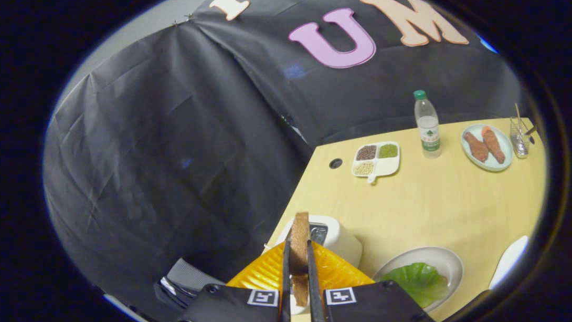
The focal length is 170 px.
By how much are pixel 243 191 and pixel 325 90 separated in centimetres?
67.4

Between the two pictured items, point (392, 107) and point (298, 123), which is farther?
point (298, 123)

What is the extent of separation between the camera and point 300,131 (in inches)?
36.85

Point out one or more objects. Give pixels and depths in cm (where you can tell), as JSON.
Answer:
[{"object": "green-capped water bottle", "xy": [427, 125]}, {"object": "pale wooden table", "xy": [431, 201], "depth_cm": 29.7}]

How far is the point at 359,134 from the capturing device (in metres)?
0.797

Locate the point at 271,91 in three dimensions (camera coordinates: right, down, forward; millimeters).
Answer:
(-83, -416, 824)

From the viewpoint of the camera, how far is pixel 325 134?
88.8 centimetres

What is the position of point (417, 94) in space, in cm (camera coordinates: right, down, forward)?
(31.5, -20.0, 30.0)

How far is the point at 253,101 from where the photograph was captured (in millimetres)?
809

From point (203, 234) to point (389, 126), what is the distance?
1031 mm

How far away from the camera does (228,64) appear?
0.733 m

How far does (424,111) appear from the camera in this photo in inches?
12.34

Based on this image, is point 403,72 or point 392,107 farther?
point 392,107

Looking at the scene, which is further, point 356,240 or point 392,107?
point 392,107

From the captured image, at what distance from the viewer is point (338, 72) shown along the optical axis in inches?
24.63

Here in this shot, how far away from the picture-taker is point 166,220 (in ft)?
1.809

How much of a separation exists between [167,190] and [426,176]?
3.030 ft

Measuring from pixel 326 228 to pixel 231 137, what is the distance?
0.685 m
